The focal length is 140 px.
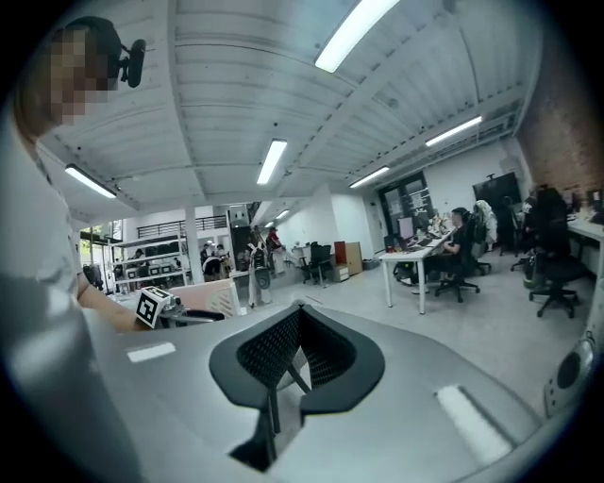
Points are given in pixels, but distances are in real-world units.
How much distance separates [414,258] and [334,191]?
306.9 cm

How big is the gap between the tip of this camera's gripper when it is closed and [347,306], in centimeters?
241.9

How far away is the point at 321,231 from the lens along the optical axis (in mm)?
4424

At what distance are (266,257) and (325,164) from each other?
8.272 feet

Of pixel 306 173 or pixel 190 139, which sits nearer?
pixel 190 139

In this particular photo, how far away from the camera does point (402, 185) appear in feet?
12.921

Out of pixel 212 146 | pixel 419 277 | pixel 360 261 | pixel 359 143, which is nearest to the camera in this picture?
pixel 419 277

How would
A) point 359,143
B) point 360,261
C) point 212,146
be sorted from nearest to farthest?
point 212,146 < point 359,143 < point 360,261

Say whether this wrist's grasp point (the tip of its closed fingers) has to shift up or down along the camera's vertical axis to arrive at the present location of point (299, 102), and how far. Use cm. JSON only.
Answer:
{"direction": "up", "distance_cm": 172.8}

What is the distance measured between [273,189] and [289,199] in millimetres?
612

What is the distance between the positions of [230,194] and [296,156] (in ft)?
6.968

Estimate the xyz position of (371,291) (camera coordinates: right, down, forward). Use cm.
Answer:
(130.2, 105.8, 244.9)

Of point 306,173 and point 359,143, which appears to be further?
point 306,173

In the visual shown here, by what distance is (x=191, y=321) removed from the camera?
0.713ft

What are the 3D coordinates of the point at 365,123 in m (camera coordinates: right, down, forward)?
(1.049, -1.867, 1.896)

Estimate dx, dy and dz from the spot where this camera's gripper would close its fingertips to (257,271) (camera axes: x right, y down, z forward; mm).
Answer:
(-902, 668, 2628)

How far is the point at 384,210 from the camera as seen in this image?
4564 mm

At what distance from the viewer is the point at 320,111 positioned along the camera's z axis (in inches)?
63.47

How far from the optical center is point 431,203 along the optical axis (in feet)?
10.822

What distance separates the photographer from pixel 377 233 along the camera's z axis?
4.580m

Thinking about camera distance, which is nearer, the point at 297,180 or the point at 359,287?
the point at 359,287

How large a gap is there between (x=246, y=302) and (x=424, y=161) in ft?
19.333

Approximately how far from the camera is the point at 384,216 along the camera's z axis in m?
4.576

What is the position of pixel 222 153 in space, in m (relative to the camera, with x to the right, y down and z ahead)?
(-1.353, -1.382, 2.025)

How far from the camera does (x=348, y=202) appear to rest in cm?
420.7

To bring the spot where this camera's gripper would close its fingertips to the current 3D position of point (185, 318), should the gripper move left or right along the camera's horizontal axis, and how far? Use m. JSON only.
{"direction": "left", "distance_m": 0.231}

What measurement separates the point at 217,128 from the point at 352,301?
11.045ft
